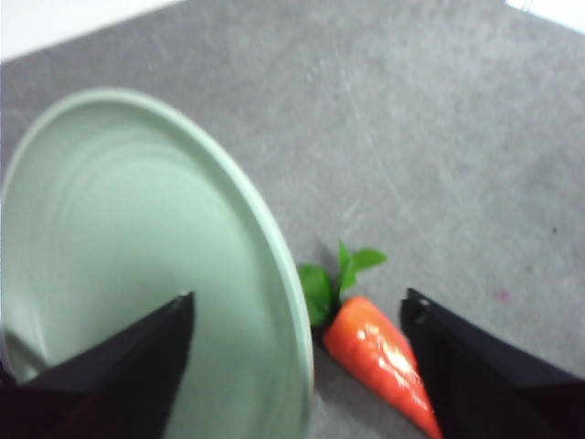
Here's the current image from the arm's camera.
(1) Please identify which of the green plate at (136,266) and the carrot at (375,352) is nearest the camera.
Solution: The green plate is in front.
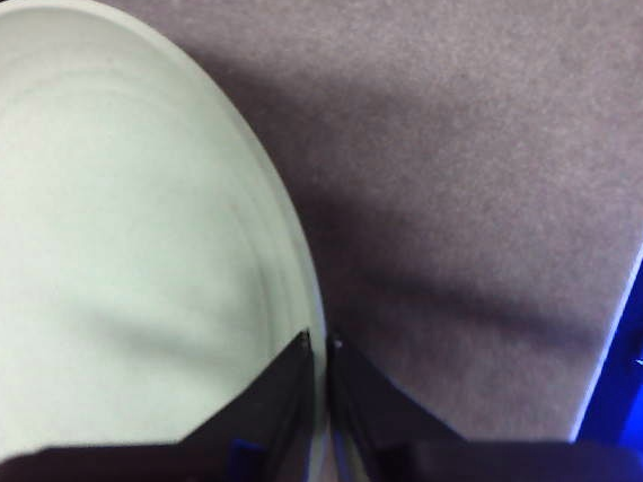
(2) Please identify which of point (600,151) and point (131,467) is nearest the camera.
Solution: Point (131,467) is in front.
